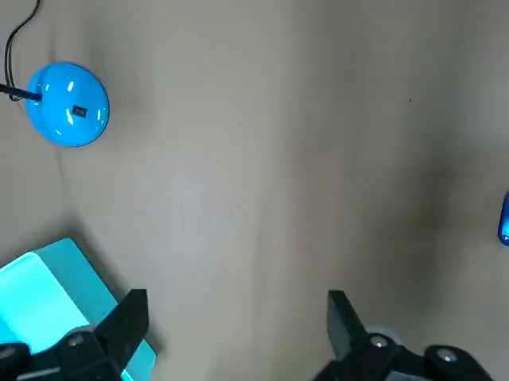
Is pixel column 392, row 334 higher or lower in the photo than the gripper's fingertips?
Lower
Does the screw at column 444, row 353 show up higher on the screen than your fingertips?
No
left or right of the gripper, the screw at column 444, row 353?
Right
